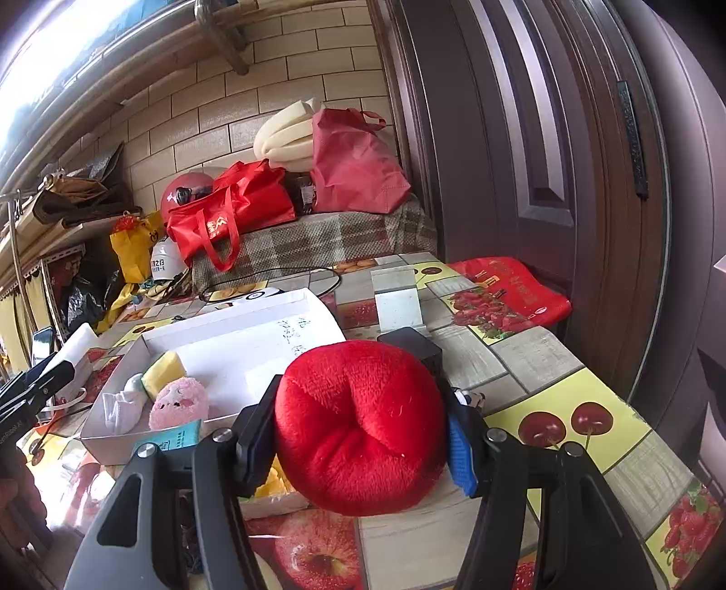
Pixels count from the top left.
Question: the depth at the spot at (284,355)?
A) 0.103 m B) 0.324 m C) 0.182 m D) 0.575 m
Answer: B) 0.324 m

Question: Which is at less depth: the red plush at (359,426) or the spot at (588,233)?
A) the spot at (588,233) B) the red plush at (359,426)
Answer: B) the red plush at (359,426)

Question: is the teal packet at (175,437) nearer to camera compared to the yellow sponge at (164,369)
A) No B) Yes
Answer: B) Yes

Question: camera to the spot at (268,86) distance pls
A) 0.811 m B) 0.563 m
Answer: A) 0.811 m

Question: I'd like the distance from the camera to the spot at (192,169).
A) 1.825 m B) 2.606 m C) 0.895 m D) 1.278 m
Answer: C) 0.895 m

